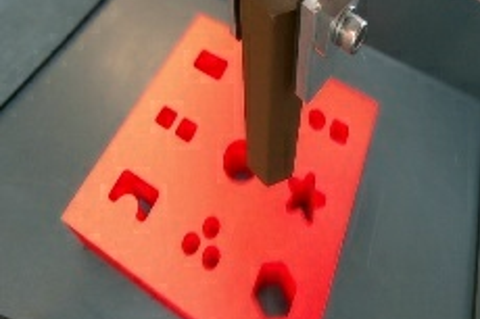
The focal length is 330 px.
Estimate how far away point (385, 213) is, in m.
0.354
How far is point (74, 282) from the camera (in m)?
0.307
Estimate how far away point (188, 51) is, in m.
0.377
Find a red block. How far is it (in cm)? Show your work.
Position in the image: (174, 201)
Edges: (131, 115), (340, 254)
Size in pixels = sqrt((340 - 131)^2 + (254 - 115)^2) = 251 px
Actual size ≈ 22.7 cm
Distance from the camera = focal length * actual size / size in pixels = 330 * 22.7 / 251 = 29.8 cm
